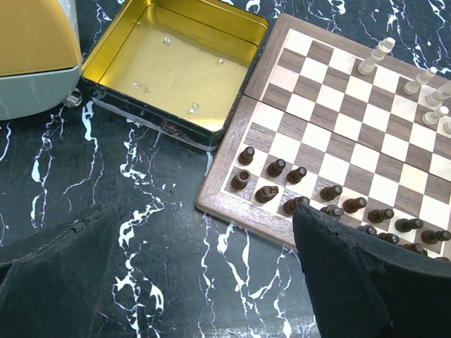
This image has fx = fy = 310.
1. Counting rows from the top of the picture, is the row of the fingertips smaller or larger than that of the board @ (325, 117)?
larger
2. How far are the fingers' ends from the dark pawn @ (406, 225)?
about 11.0 inches
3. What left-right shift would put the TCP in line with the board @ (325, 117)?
5.6 inches right
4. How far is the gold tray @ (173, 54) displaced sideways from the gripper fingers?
1.7 inches left
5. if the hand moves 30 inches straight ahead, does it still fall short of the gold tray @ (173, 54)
no
